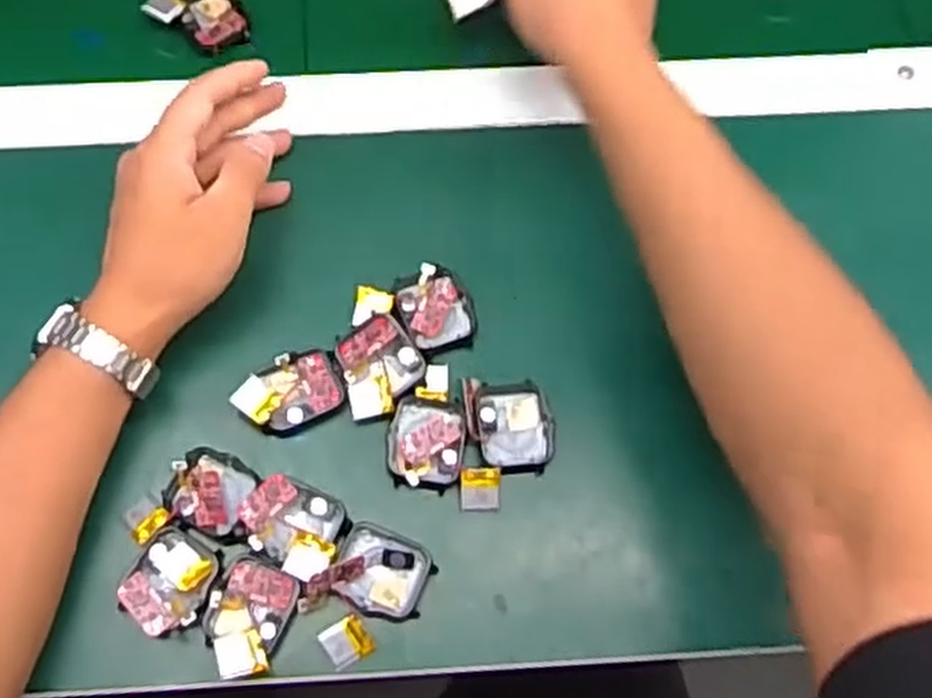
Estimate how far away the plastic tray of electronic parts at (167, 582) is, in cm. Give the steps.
Endpoints: (201, 539), (141, 629)
Actual span ≈ 5.2 cm
Span in the image = √((201 - 141)² + (629 - 539)²) = 108 px
Focal length ≈ 900 px
Depth = focal length · actual span / span in the image = 900 · 5.2 / 108 = 43.3 cm
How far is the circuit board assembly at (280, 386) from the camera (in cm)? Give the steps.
Endpoints: (243, 416), (338, 366)
Actual span ≈ 5.5 cm
Span in the image = √((338 - 243)² + (416 - 366)²) = 107 px
Depth = focal length · actual span / span in the image = 900 · 5.5 / 107 = 46.3 cm
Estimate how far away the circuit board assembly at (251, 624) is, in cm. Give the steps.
Endpoints: (273, 565), (220, 679)
Actual span ≈ 6.0 cm
Span in the image = √((273 - 220)² + (679 - 565)²) = 126 px
Depth = focal length · actual span / span in the image = 900 · 6.0 / 126 = 42.9 cm
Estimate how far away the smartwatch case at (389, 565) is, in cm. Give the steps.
Endpoints: (339, 547), (428, 582)
Actual span ≈ 4.6 cm
Span in the image = √((428 - 339)² + (582 - 547)²) = 96 px
Depth = focal length · actual span / span in the image = 900 · 4.6 / 96 = 43.1 cm
